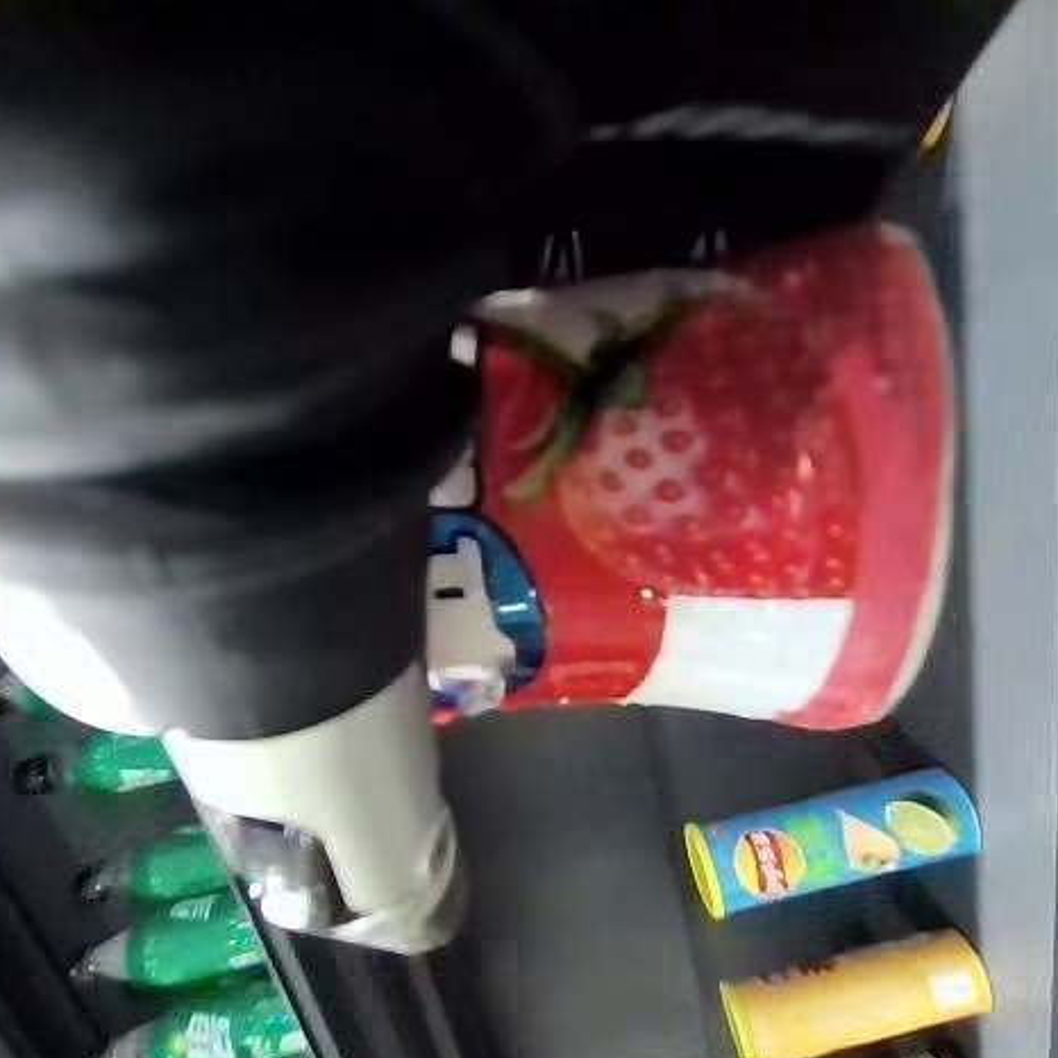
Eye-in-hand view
Q: Could you tell me how long the can seen at (909,823) is in the real world (cm)? Just the number.
A: 20.3
Q: The can seen at (909,823) — depth (cm)? Just the number.
A: 49.4
